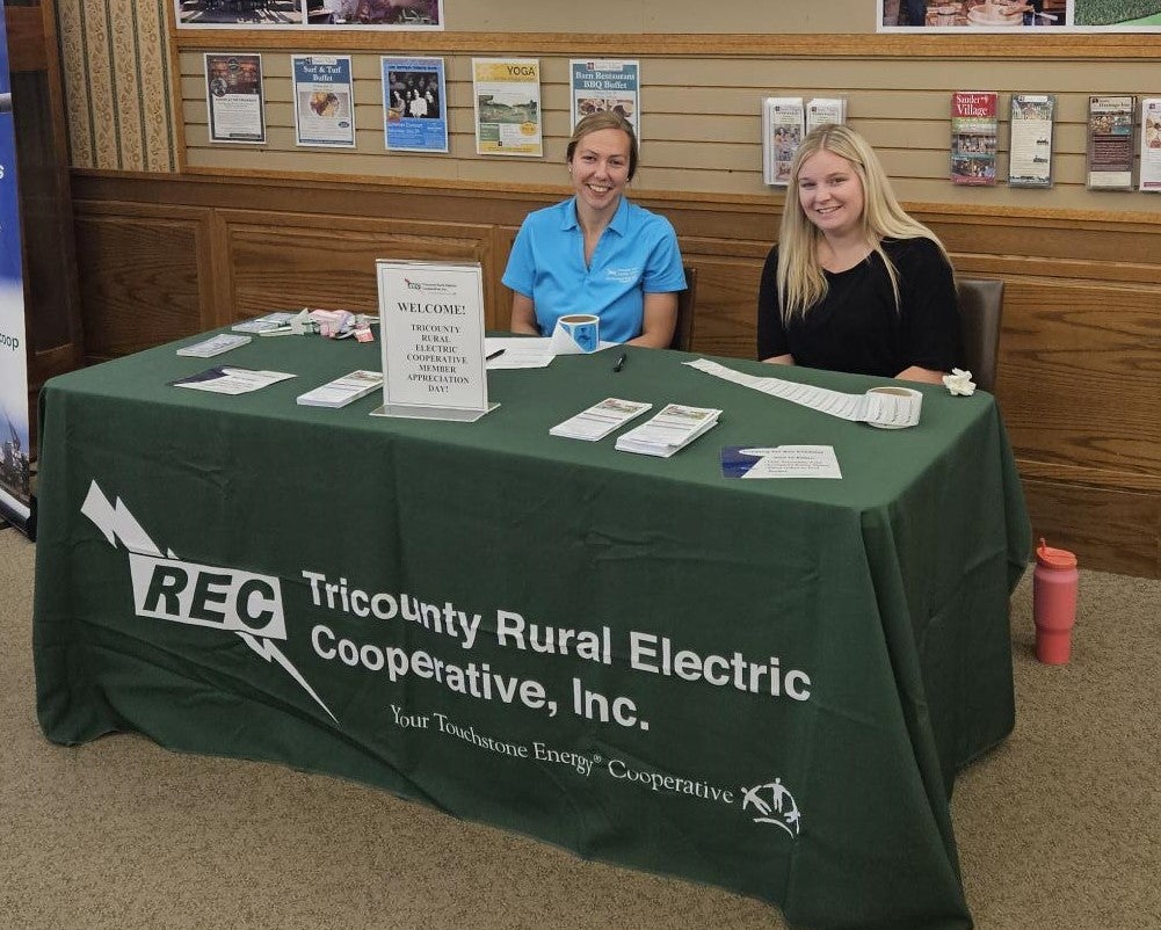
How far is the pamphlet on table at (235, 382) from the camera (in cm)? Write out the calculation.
Opposite edges: (173, 385), (296, 375)
Physical size ≈ 25.8 cm
Size in the image = √((296 - 173)² + (385 - 375)²) = 123 px
Focal length ≈ 1380 px
Distance = focal length × physical size / size in the image = 1380 × 25.8 / 123 = 289.5 cm
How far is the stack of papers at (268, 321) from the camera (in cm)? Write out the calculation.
Opposite edges: (233, 330), (297, 313)
Physical size ≈ 16.2 cm
Size in the image = √((297 - 233)² + (330 - 313)²) = 66 px
Distance = focal length × physical size / size in the image = 1380 × 16.2 / 66 = 338.7 cm
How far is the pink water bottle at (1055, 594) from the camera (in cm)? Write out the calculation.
Opposite edges: (1057, 548), (1050, 665)
Physical size ≈ 27.9 cm
Size in the image = √((1057 - 1050)² + (665 - 548)²) = 117 px
Distance = focal length × physical size / size in the image = 1380 × 27.9 / 117 = 329.1 cm
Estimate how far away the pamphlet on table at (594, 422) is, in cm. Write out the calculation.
Opposite edges: (549, 434), (651, 404)
Physical size ≈ 19.7 cm
Size in the image = √((651 - 549)² + (434 - 404)²) = 106 px
Distance = focal length × physical size / size in the image = 1380 × 19.7 / 106 = 256.5 cm
